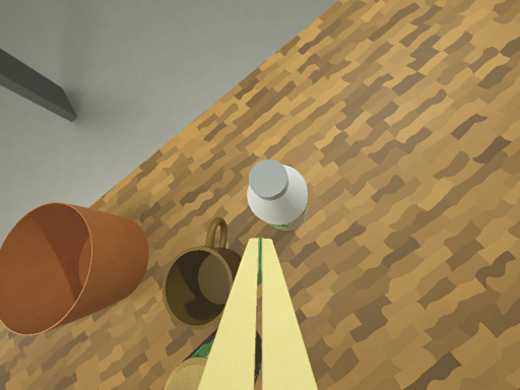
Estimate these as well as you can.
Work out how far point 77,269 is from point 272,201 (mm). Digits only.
394
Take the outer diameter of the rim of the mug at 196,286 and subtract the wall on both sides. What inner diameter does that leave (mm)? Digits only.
80
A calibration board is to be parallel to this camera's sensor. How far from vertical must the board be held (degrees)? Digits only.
72
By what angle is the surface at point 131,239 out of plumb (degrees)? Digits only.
6
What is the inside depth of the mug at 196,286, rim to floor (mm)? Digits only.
72
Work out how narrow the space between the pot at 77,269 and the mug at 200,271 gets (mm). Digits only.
77
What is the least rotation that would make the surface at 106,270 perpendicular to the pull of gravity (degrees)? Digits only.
88
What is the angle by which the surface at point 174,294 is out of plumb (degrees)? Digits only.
1
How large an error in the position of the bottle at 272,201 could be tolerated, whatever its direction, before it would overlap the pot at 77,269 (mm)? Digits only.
197
